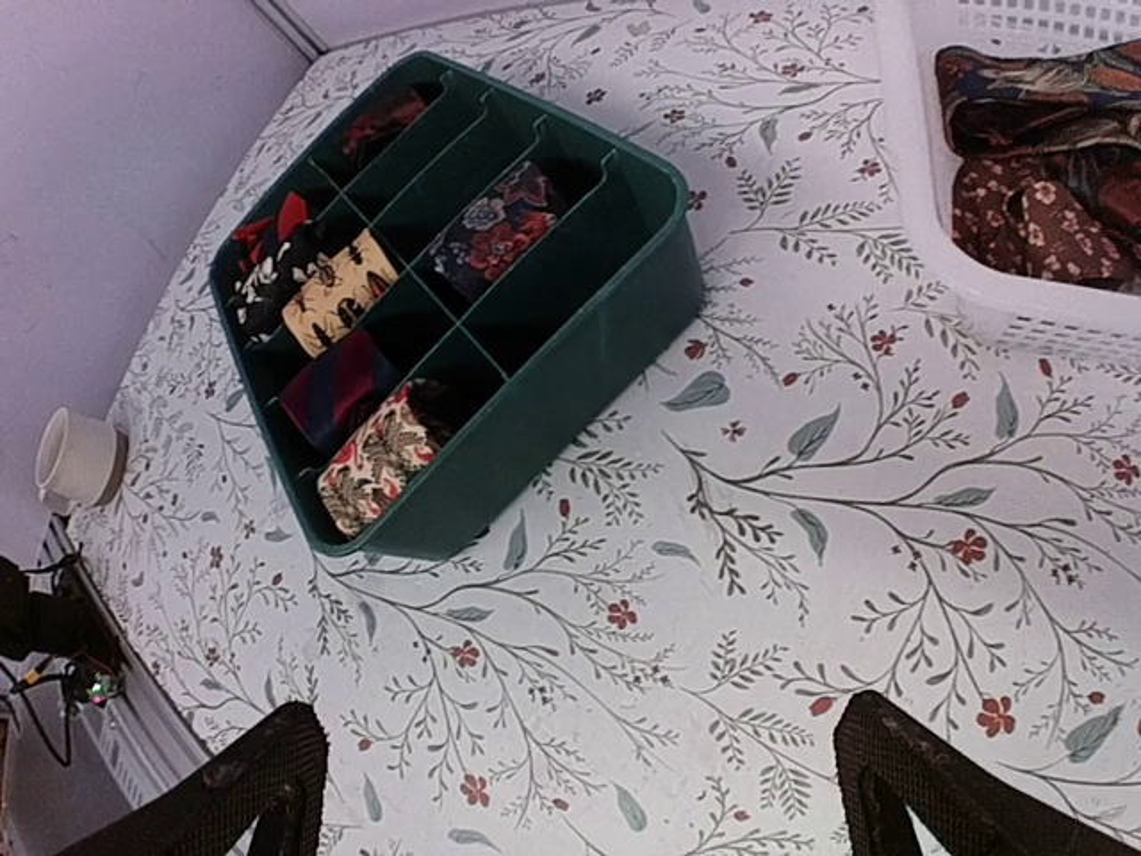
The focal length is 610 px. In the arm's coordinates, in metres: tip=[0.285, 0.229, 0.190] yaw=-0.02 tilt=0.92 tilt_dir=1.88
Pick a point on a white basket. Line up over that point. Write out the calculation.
White basket: pixel (1027, 312)
Where the gripper would land: (740, 688)
Error right in the image ≈ 0.123 m
Error up in the image ≈ 0.098 m
Image right, in the arm's axes = (cos(yaw), sin(yaw)) = (cos(-0.02), sin(-0.02)) = (1.000, -0.020)
Image up, in the arm's axes = (-sin(yaw), cos(yaw)) = (0.020, 1.000)
Move = error right × image right + error up × image up = 0.123 × (1.000, -0.020) + 0.098 × (0.020, 1.000) = (0.125, 0.096) m
Target = tip + move = (0.285, 0.229) + (0.125, 0.096) = (0.410, 0.325) m
Distance to move = √(0.125² + 0.096²) = 0.158 m
Already lined up (within 0.02 m)? 0.158 ≥ 0.02, so no
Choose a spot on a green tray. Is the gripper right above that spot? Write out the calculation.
Green tray: pixel (608, 289)
Where the gripper would land: (740, 688)
Error right in the image ≈ -0.021 m
Error up in the image ≈ 0.155 m
Image right, in the arm's axes = (cos(yaw), sin(yaw)) = (cos(-0.02), sin(-0.02)) = (1.000, -0.020)
Image up, in the arm's axes = (-sin(yaw), cos(yaw)) = (0.020, 1.000)
Move = error right × image right + error up × image up = -0.021 × (1.000, -0.020) + 0.155 × (0.020, 1.000) = (-0.018, 0.155) m
Target = tip + move = (0.285, 0.229) + (-0.018, 0.155) = (0.267, 0.384) m
Distance to move = √((-0.018)² + 0.155²) = 0.156 m
Lined up (within 0.02 m)? 0.156 ≥ 0.02, so no
